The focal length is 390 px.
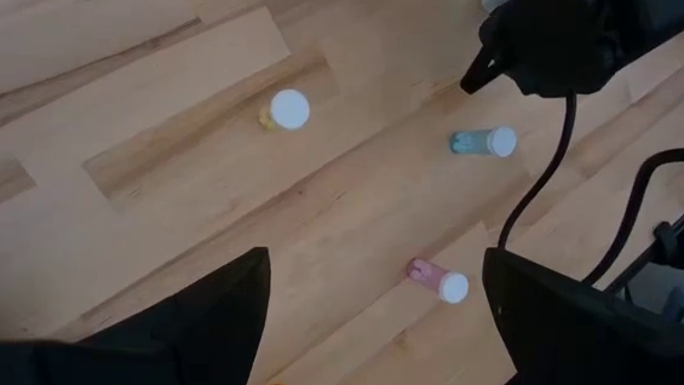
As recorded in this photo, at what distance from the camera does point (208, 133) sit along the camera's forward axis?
0.996 feet

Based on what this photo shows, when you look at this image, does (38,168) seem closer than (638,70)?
Yes

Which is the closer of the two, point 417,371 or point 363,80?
point 363,80

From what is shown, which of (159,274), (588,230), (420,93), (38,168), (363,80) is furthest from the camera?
(588,230)

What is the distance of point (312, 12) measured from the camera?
1.064ft

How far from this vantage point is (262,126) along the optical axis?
1.044ft

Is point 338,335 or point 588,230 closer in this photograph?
point 338,335

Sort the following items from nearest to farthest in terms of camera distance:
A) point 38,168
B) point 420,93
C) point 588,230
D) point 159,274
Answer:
point 38,168 → point 159,274 → point 420,93 → point 588,230

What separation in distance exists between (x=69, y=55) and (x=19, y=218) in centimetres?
11.5

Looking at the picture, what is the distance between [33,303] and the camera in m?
0.271

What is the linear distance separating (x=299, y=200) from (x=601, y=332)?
28.5cm

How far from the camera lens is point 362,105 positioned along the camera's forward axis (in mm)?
349

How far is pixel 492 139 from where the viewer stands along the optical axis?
13.13 inches

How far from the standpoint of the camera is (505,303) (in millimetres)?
93

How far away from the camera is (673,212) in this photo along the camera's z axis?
54.4 centimetres

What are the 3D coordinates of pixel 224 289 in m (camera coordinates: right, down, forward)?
(-0.023, 0.019, 0.077)

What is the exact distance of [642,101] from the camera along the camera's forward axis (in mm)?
493

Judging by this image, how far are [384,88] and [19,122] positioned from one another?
0.273m

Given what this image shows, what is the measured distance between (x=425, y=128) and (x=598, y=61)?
19.8cm

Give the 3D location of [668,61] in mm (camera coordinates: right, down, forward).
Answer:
(427, -172, 505)

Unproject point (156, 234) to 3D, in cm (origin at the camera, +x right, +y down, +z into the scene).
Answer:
(-14.0, 3.2, 29.6)

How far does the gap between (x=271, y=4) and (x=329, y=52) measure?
0.059 m

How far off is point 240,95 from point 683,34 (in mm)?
583
